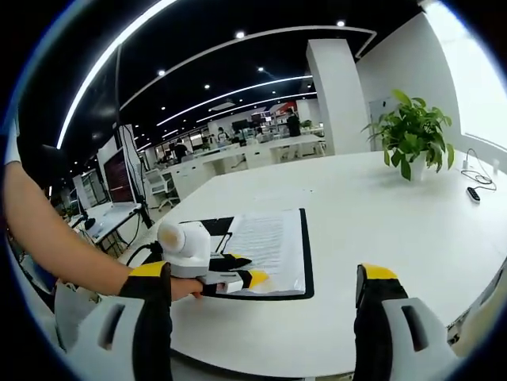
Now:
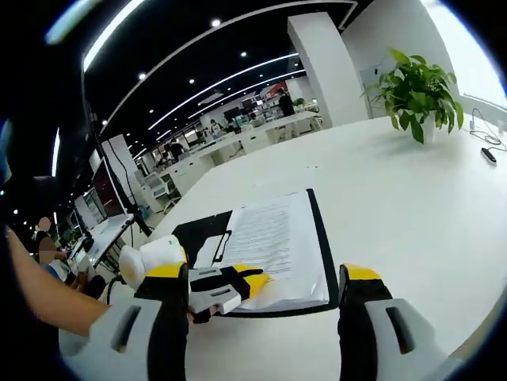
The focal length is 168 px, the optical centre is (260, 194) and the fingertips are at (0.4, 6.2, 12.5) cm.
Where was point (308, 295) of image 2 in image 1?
[291, 287]
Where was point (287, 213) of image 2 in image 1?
[281, 225]
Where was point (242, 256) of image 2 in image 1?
[240, 253]
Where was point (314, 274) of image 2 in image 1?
[297, 272]
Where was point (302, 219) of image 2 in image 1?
[292, 231]
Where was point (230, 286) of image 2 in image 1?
[236, 272]
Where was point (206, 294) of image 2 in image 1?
[216, 273]
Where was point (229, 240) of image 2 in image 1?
[229, 240]
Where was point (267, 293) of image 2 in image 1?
[260, 283]
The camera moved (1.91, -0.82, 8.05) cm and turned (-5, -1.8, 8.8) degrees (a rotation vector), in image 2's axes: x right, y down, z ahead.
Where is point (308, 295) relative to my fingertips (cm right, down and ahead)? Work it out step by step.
Match in image 1: (291, 287)
Lens distortion: too large to triangulate
Depth ≈ 18.3 cm
Right of the camera ≈ 6.2 cm
Down from the camera ≈ 13.1 cm
From the fingertips = (right, down, depth) - fingertips = (6.2, 13.1, 18.3) - (0.4, 6.2, 12.5) = (5.8, 6.9, 5.8) cm
Would closing now pinch that exact spot? no
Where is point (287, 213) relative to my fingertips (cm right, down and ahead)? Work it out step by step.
Match in image 1: (281, 225)
Lens distortion: small
Corrected for the turn = (281, 225) rotated by (5, 1.8, -8.8) degrees = (289, 206)
Disparity in y = 206 - 213 = -7 px, too small to triangulate
Depth ≈ 35.9 cm
Right of the camera ≈ 6.0 cm
Down from the camera ≈ 4.1 cm
From the fingertips = (right, down, depth) - fingertips = (6.0, 4.1, 35.9) - (0.4, 6.2, 12.5) = (5.6, -2.1, 23.4) cm
Would closing now pinch that exact spot? no
